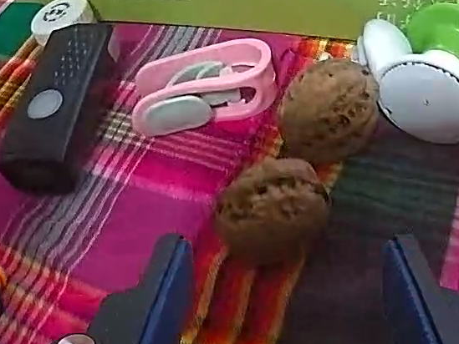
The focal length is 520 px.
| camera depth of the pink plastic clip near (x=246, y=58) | 0.176 m |
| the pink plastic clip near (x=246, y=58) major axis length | 0.044 m |
